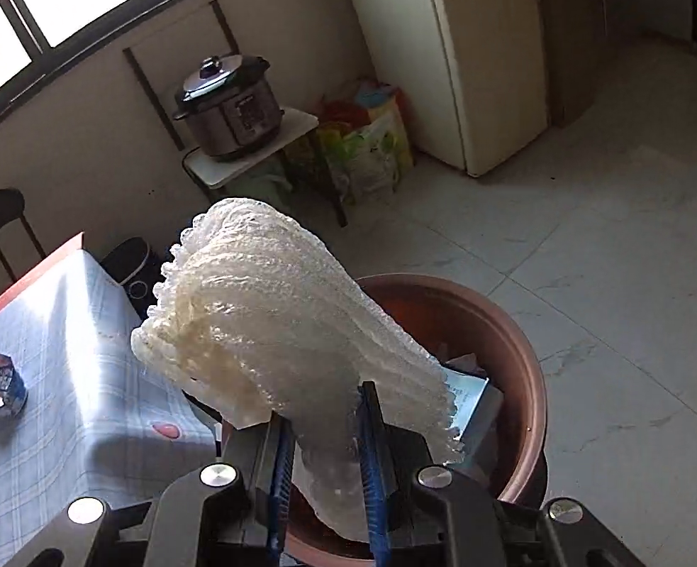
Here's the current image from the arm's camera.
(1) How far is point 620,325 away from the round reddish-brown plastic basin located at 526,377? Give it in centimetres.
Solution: 91.5 centimeters
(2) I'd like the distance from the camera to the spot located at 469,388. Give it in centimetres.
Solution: 32.4 centimeters
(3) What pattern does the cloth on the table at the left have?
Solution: The cloth has a plaid pattern of pale lines on light blue.
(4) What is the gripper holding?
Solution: A white foam net
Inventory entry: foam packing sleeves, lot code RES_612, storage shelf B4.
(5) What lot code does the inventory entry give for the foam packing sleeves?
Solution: RES_612
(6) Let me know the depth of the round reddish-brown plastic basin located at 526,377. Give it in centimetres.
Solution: 30.3 centimeters
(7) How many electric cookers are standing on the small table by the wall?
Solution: There is one electric cooker on the small table.
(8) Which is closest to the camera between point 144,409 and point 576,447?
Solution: point 144,409
